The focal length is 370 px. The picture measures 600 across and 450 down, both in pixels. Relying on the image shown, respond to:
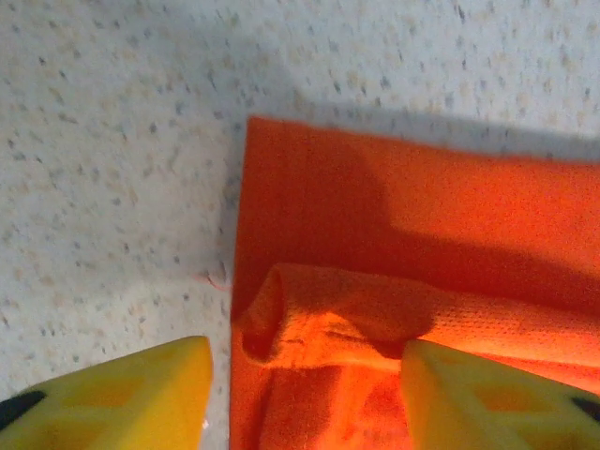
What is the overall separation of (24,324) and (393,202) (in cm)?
12.3

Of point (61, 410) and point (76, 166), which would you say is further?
point (76, 166)

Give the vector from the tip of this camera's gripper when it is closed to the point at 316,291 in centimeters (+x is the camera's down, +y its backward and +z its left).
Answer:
(-1.6, -0.7, -0.3)

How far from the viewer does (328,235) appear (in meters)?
0.115

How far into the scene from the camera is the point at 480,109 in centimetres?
12.8

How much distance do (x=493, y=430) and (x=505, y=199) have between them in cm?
8.8

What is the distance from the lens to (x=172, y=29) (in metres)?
0.114

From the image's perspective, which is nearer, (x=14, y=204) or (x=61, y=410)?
(x=61, y=410)

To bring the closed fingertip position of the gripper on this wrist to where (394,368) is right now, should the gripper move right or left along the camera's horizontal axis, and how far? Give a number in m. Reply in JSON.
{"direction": "right", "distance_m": 0.028}

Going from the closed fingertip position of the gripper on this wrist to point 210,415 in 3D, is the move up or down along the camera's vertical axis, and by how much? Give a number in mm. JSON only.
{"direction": "down", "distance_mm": 31}

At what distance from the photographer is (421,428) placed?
0.080 metres

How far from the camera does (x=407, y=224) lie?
4.64 inches

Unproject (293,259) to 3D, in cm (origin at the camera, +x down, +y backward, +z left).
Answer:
(1.1, -11.4, 0.2)

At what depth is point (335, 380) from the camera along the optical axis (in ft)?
0.376

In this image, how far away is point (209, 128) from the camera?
117 mm

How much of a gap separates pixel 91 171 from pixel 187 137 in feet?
0.103

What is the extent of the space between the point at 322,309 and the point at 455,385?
4.0 cm

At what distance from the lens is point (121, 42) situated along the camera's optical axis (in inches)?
4.41

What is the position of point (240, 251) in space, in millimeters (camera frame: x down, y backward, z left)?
(8, -112, 18)

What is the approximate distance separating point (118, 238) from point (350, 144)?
7.9 cm

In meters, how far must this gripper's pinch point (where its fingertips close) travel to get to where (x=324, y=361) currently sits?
0.019

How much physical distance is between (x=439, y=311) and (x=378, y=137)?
5.6cm

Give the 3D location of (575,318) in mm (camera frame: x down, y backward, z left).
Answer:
(30, -114, -87)

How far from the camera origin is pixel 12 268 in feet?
0.370
